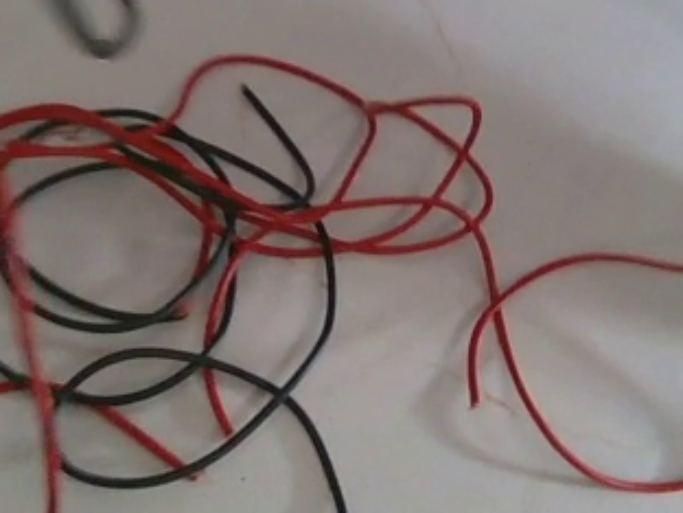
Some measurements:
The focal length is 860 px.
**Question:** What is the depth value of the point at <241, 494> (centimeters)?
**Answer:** 28.0cm.

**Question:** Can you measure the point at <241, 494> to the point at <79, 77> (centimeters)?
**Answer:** 16.3cm.

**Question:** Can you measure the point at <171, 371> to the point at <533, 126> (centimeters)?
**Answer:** 18.8cm.

